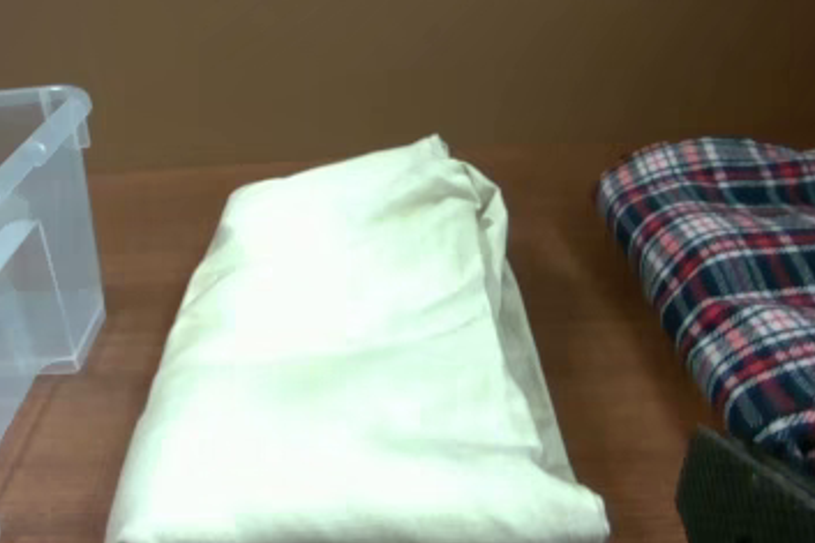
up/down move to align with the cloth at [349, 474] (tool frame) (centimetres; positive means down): 12
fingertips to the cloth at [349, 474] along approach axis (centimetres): 11
